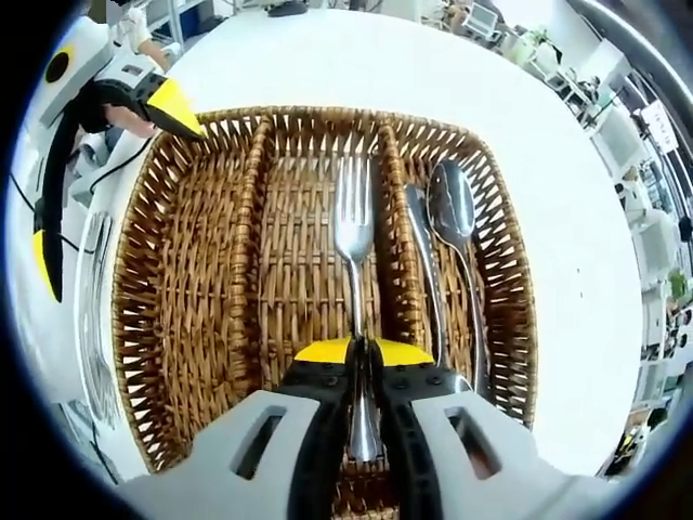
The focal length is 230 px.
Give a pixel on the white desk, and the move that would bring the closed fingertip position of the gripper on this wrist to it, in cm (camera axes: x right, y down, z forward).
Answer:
(357, 54), offset (-1.3, -31.9, 11.2)

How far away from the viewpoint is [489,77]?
284mm

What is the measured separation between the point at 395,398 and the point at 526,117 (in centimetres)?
42.0

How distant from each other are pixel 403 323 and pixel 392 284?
0.075 ft

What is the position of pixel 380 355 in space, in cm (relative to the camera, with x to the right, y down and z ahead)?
(0.9, 4.7, 8.9)

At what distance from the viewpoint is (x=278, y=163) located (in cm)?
15.2

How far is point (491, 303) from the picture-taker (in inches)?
5.43

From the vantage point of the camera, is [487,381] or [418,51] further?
[418,51]

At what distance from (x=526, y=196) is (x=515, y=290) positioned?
134 mm

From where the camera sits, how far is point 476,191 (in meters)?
0.154

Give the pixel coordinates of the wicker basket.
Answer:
[141, 314]

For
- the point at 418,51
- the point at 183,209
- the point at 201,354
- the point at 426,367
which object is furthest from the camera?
the point at 418,51

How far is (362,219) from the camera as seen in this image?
0.461 ft

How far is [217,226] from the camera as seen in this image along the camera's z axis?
0.134 meters

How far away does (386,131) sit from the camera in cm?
12.9

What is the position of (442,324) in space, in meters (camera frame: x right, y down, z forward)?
(0.050, 0.049, 0.127)

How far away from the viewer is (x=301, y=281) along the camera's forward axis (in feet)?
0.427

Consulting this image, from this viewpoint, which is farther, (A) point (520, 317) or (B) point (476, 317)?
(B) point (476, 317)

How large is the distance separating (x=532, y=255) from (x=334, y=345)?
0.192 meters
